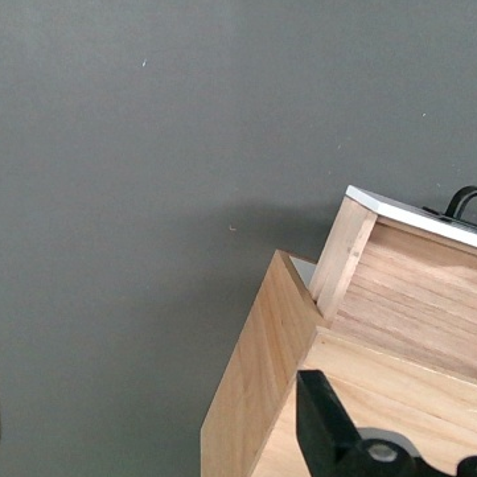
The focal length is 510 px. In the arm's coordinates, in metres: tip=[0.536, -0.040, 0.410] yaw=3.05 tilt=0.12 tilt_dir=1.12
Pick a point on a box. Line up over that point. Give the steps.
Box: pixel (256, 419)
Going straight down, the gripper lands at: (187, 194)
Gap right in the picture ≈ 0.062 m
Gap up in the picture ≈ -0.174 m
Picture right, in the arm's axes = (cos(yaw), sin(yaw)) = (cos(3.05), sin(3.05)) = (-0.996, 0.091)
Picture up, in the arm's axes = (-sin(yaw), cos(yaw)) = (-0.091, -0.996)
Move = gap right × picture right + gap up × picture up = 0.062 × (-0.996, 0.091) + (-0.174) × (-0.091, -0.996) = (-0.046, 0.179) m
Goal = tip + move = (0.536, -0.040) + (-0.046, 0.179) = (0.490, 0.139) m
Distance to move = √((-0.046)² + 0.179²) = 0.185 m
Lined up to begin with (within 0.02 m)? 0.185 ≥ 0.02, so no
